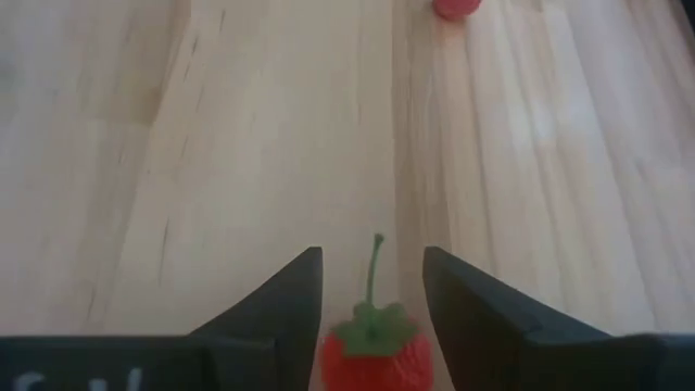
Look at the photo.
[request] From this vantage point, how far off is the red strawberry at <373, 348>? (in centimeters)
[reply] 12.9 centimetres
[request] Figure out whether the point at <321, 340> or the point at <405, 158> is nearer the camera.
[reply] the point at <321, 340>
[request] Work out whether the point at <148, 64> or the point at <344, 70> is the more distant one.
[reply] the point at <344, 70>
